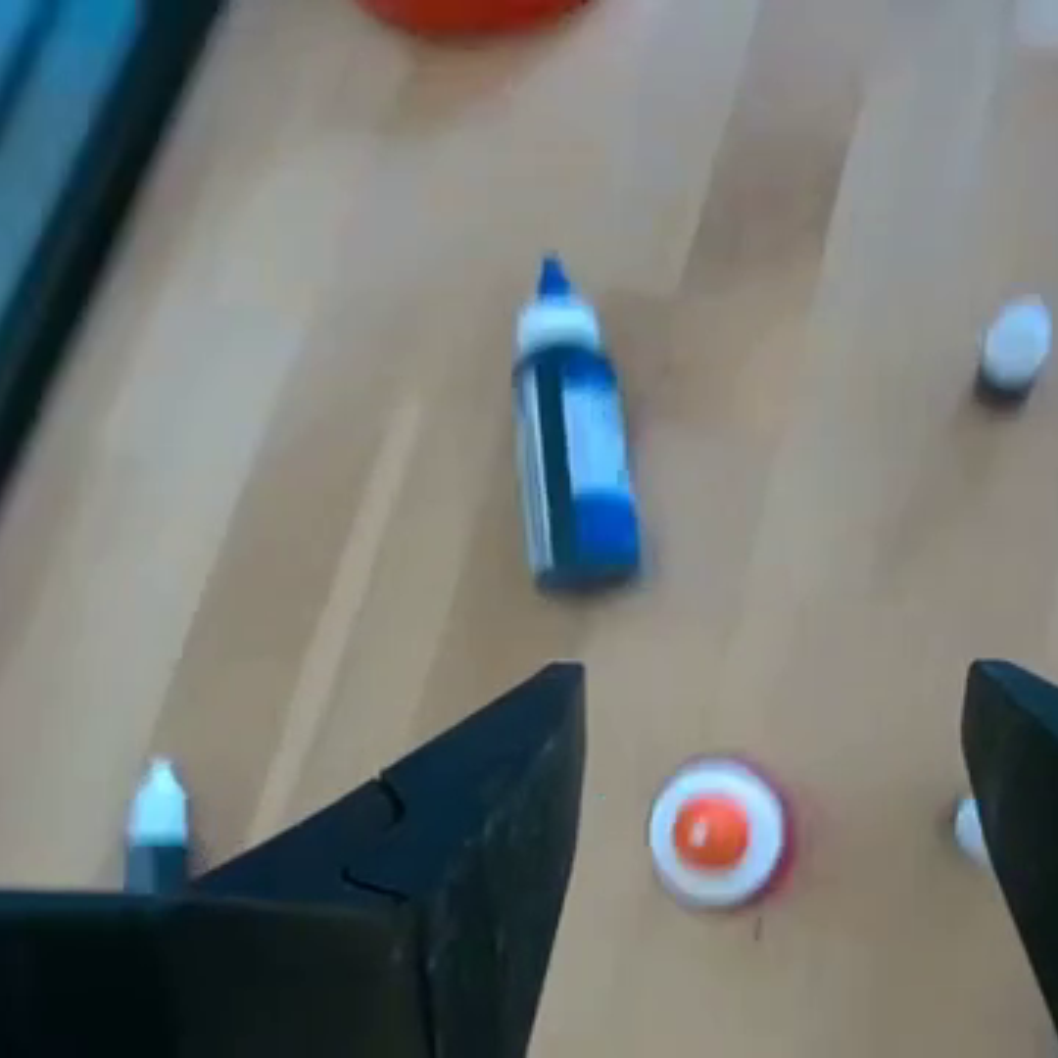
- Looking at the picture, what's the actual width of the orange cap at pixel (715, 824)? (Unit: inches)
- 0.6 in
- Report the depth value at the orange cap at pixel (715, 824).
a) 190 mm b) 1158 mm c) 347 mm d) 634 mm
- a) 190 mm
